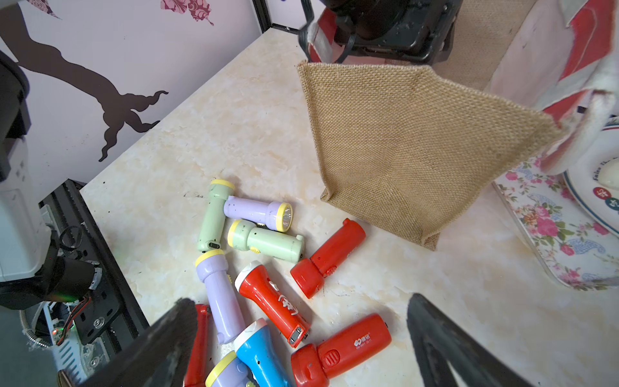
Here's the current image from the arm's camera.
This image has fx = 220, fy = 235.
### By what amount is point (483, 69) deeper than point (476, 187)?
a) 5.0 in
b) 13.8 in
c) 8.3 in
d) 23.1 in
a)

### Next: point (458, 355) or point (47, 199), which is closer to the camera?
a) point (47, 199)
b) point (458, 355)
b)

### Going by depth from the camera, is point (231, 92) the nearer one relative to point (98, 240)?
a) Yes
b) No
b)

